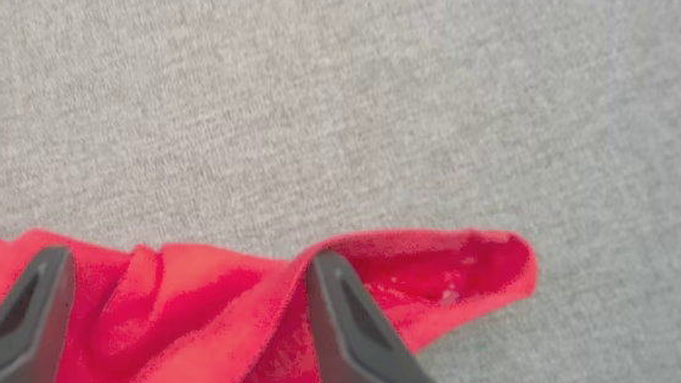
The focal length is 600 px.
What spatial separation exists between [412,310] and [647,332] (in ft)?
0.174

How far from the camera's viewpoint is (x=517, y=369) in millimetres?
152

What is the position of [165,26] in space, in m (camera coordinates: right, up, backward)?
(-0.057, 0.055, -0.192)

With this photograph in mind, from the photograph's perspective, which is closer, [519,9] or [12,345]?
[12,345]

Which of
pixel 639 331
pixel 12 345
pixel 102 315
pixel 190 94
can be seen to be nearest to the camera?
pixel 12 345

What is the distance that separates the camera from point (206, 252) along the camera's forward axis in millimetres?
141

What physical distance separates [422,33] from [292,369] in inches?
4.18

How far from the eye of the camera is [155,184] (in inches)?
6.62

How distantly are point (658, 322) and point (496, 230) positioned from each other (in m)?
0.039

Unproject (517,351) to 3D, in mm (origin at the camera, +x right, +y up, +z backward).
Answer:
(39, -37, -153)

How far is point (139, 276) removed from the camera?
0.135 m

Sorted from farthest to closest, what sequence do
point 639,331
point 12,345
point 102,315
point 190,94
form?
point 190,94
point 639,331
point 102,315
point 12,345

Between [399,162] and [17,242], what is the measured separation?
10.3 cm

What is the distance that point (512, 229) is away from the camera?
165 mm

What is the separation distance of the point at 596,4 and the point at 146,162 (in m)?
0.135

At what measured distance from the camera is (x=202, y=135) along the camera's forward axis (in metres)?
0.175

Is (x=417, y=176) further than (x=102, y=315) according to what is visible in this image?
Yes

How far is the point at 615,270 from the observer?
0.162 metres

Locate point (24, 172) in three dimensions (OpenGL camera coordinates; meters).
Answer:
(-0.097, 0.006, -0.169)

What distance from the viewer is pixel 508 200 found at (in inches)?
6.63

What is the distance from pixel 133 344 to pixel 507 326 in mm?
88

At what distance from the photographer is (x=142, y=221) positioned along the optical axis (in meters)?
0.163
